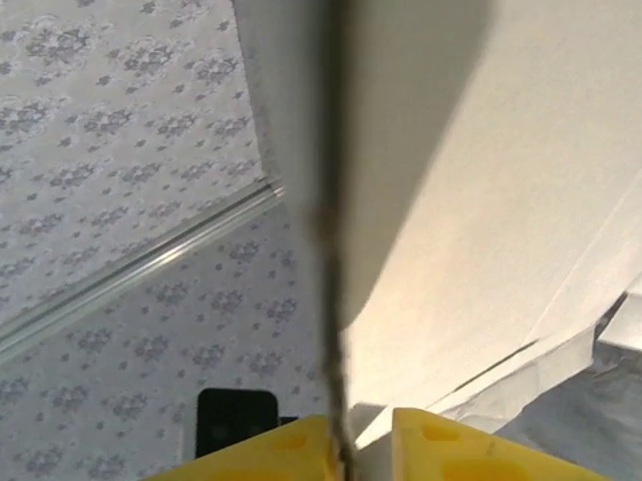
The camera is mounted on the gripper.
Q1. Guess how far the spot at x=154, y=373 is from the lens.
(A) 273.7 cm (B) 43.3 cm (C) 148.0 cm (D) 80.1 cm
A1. (D)

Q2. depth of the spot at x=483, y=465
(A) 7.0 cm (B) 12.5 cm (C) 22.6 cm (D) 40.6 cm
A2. (A)

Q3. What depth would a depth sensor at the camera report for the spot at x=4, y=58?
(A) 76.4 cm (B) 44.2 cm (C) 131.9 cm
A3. (B)

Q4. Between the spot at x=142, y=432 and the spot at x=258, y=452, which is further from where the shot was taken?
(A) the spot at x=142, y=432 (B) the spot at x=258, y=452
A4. (A)

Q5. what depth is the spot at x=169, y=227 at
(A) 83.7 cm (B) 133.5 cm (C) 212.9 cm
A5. (A)

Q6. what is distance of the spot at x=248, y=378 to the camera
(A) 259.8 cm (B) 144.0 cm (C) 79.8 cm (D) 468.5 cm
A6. (C)

